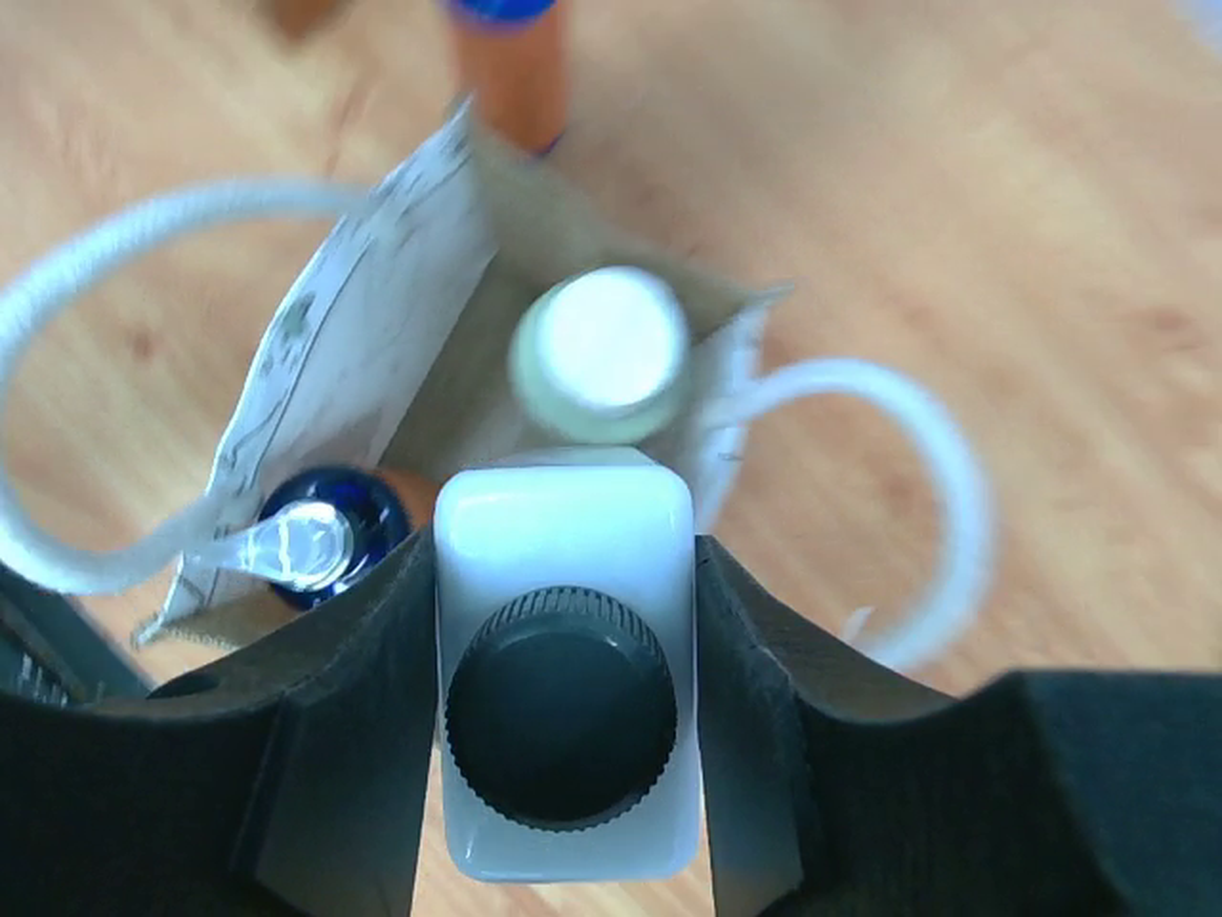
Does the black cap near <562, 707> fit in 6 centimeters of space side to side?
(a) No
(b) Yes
b
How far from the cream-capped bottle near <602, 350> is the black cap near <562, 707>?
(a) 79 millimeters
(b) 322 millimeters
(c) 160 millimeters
c
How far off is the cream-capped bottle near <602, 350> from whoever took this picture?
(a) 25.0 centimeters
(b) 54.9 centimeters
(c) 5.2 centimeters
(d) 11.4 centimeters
a
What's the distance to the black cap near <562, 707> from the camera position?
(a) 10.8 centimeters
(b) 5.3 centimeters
a
